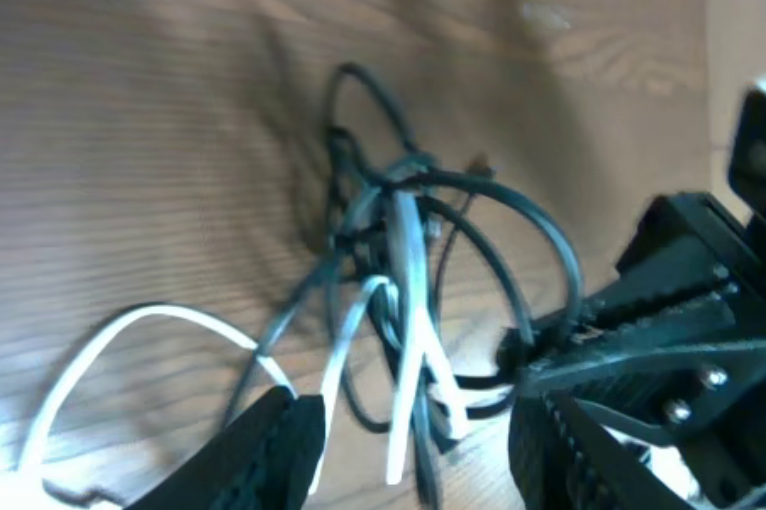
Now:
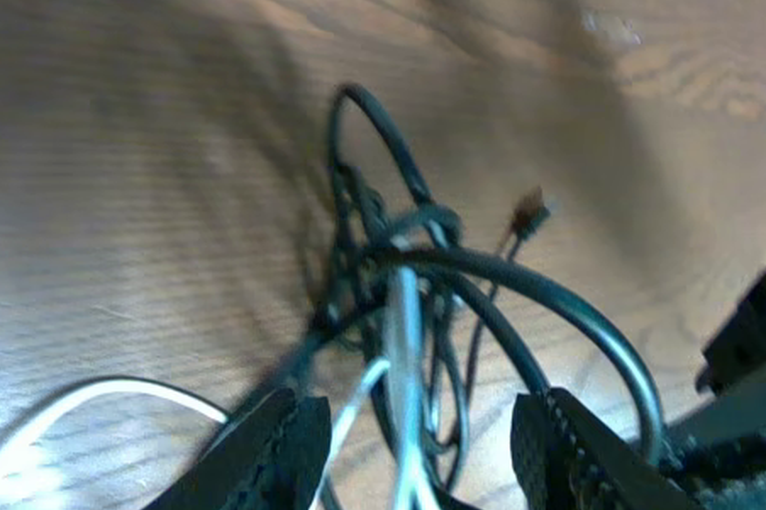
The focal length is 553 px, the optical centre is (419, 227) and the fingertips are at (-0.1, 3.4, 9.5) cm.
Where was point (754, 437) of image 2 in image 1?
[641, 300]
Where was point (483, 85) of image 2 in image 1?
[437, 65]
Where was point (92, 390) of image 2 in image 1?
[141, 312]
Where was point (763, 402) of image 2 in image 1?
[648, 279]
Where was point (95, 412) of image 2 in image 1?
[145, 330]
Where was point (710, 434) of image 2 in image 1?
[614, 300]
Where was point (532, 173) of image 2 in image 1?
[480, 141]
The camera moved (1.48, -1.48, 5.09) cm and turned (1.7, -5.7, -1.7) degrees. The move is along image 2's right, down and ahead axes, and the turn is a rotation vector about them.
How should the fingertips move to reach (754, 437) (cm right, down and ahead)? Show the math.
Same point in image 1: (641, 300)
Lens distortion: small
Corrected for the turn = (641, 300) rotated by (-1.7, 5.7, 1.7) degrees = (706, 328)
Shift in y = 328 - 437 = -109 px
Pixels from centre = 328 - 227 = 101 px
Depth = (focal length × move down - pixels from centre × move ahead) / shift = (553 × (-1.48) - 101 × 5.09) / (-109) = (-818.44 - 514.09) / (-109) = -1332.53 / (-109) = 12.2 cm
Right of the camera = (x - centre x) × depth / focal length = (754 - 419) × 12.2 / 553 = 7.4 cm
Down from the camera = (y - centre y) × depth / focal length = (437 - 227) × 12.2 / 553 = 4.6 cm
From the fingertips = (right, down, depth) - fingertips = (7.4, 4.6, 12.2) - (-0.1, 3.4, 9.5) = (7.5, 1.2, 2.7) cm
Between the fingers? no
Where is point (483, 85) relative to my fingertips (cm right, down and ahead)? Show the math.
Same point in image 1: (437, 65)
Lens distortion: small, but the shift is too small to rely on once the turn is undone
Estimated depth ≈ 30.2 cm
Right of the camera = (x - centre x) × depth / focal length = (483 - 419) × 30.2 / 553 = 3.5 cm
Down from the camera = (y - centre y) × depth / focal length = (85 - 227) × 30.2 / 553 = -7.8 cm
From the fingertips = (right, down, depth) - fingertips = (3.5, -7.8, 30.2) - (-0.1, 3.4, 9.5) = (3.6, -11.2, 20.7) cm
Between the fingers? no
